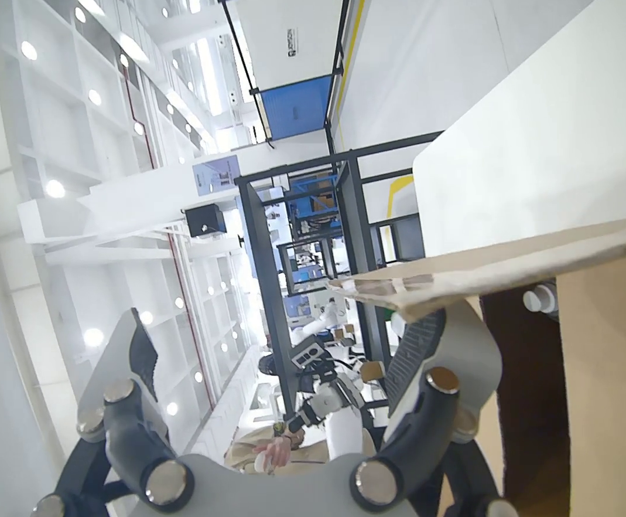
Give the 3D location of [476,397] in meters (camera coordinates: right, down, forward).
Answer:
(0.043, 0.037, 0.075)

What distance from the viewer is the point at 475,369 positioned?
0.252 feet

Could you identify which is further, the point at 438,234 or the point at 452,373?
the point at 438,234

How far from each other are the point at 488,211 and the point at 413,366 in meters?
0.465

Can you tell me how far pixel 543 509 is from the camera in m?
0.235

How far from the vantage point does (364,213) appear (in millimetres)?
869

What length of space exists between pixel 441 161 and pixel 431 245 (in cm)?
21.0

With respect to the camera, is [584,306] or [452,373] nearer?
[452,373]

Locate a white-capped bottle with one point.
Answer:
(536, 299)

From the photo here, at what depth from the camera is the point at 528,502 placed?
244 millimetres

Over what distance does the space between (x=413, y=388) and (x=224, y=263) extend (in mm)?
6126

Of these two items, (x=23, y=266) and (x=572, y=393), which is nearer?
(x=572, y=393)

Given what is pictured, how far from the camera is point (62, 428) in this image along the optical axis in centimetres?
252.0

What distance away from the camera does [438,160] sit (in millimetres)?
580

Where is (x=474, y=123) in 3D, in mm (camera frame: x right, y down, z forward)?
(244, -203, 448)

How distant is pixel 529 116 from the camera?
34.3 cm

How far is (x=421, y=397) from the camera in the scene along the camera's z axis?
0.229 feet

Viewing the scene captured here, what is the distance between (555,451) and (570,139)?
1.045ft
